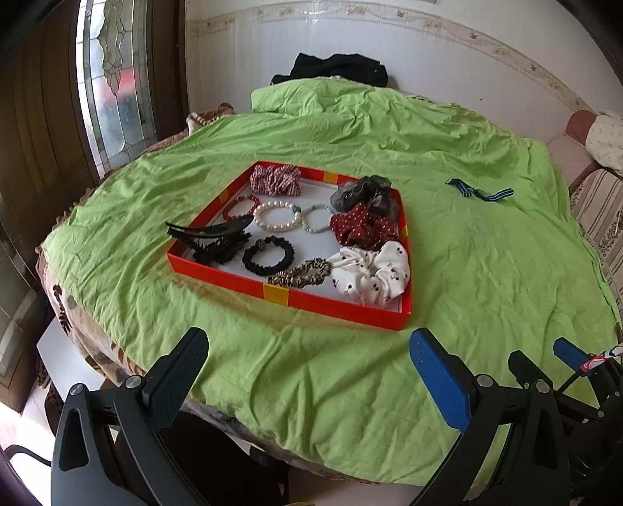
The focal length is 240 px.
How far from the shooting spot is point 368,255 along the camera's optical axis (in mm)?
247

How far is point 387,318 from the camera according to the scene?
0.209 metres

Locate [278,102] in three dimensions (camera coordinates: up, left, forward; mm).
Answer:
(506, 100, 644)

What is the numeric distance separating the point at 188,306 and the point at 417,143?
665 mm

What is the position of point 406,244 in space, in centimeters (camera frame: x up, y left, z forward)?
(2.0, -12.1, 28.2)

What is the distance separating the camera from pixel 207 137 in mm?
564

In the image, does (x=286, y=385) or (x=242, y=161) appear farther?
(x=242, y=161)

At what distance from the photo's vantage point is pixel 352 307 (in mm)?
207

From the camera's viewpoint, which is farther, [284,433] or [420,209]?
[420,209]

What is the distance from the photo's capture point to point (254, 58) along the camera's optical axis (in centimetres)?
77.5

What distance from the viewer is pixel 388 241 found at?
0.241m

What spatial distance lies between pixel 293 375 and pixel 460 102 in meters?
1.062

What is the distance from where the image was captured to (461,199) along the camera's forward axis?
44.7 centimetres

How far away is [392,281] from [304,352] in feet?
0.337

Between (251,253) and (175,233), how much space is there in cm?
8.9

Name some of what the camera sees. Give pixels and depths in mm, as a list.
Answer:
- red tray (288, 294): 215 mm

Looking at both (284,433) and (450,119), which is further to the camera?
(450,119)

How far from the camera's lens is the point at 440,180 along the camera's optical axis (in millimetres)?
501
